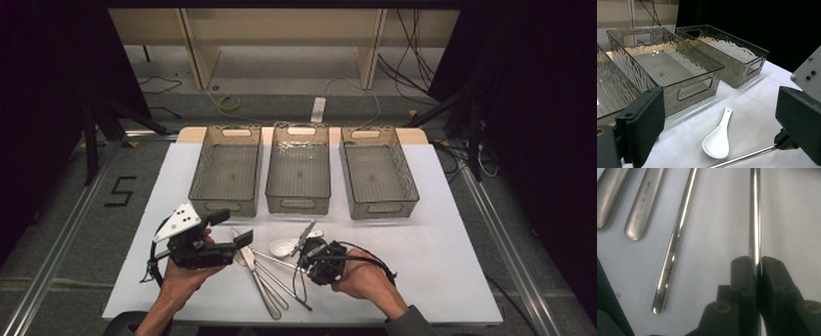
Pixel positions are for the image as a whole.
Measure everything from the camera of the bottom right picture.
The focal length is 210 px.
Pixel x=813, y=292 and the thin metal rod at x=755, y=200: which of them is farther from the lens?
pixel x=813, y=292

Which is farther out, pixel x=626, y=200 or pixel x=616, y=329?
pixel x=616, y=329

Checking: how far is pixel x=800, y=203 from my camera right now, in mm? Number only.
135

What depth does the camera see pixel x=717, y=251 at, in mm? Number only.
140

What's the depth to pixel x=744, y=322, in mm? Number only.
76

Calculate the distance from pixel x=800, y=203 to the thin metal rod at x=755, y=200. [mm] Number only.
42

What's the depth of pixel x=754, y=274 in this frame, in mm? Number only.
89

